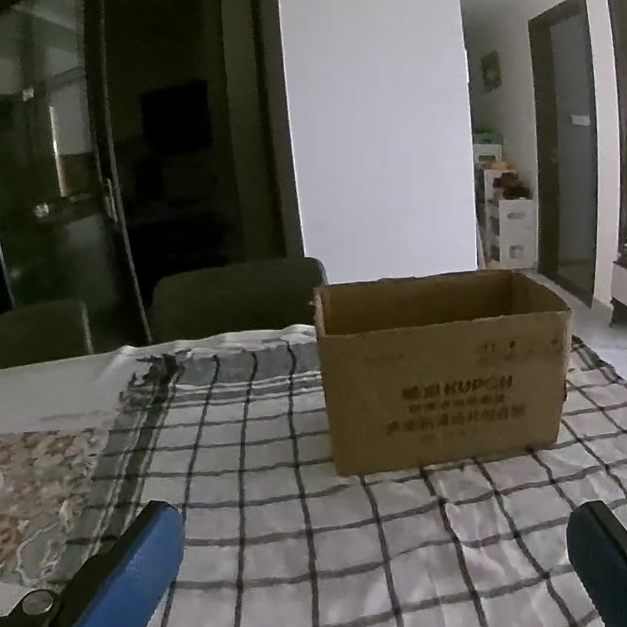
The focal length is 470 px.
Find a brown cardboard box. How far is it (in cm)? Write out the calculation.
Position in the image: (446, 368)
Endpoints: (323, 382), (568, 355)
Size in pixels = sqrt((568 - 323)**2 + (382 - 355)**2) = 246 px
True size ~ 22.4 cm
Depth = focal length * true size / size in pixels = 470 * 22.4 / 246 = 42.8 cm
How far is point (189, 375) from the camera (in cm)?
68.7
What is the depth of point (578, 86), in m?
2.543
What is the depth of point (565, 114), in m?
2.815
